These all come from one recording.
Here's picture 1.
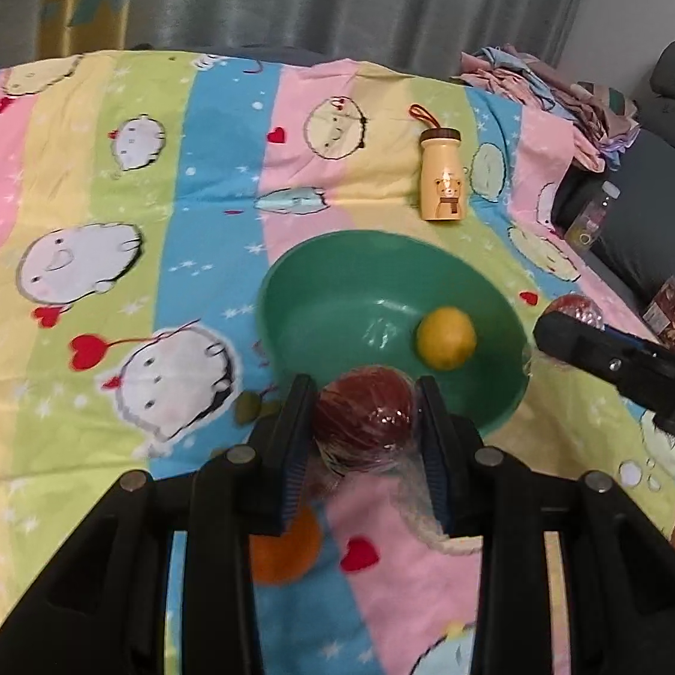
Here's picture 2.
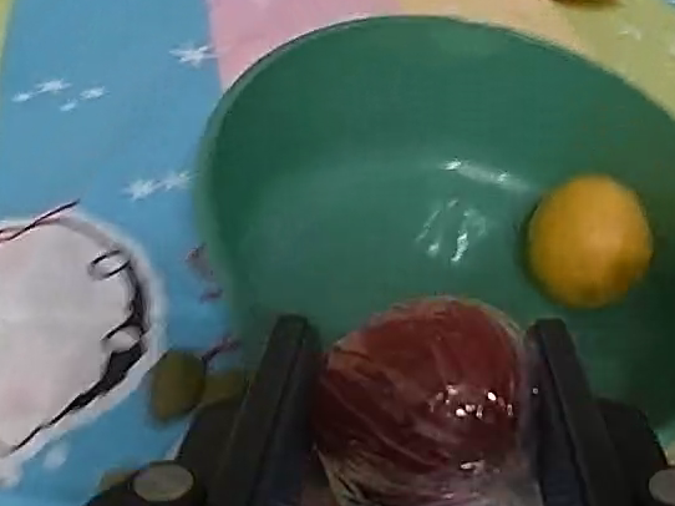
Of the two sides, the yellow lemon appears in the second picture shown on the right.
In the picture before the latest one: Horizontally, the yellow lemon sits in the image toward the right.
